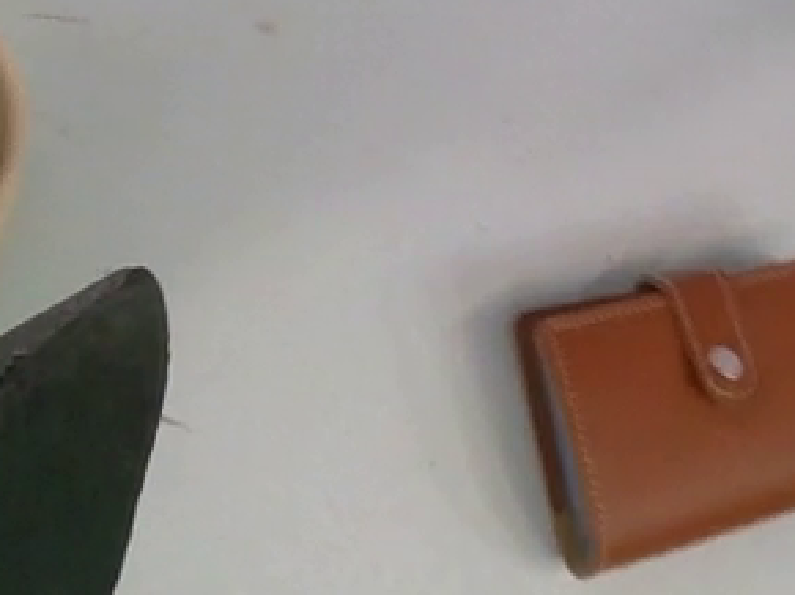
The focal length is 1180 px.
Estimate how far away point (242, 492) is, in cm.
30.6
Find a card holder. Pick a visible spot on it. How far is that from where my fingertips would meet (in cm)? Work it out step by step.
Where the fingertips would meet: pixel (506, 291), depth ≈ 14.9 cm
Card holder: pixel (686, 377), depth ≈ 33.5 cm
Forward = object depth − fingertip depth = 33.5 − 14.9 = 18.6 cm
Right of the fingertips ≈ 4.9 cm
Down from the fingertips ≈ 4.7 cm
Total distance = √(forward² + right² + down²) = √(18.6² + 4.9² + 4.7²) = 19.8 cm
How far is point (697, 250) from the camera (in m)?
0.38
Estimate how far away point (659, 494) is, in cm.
32.1
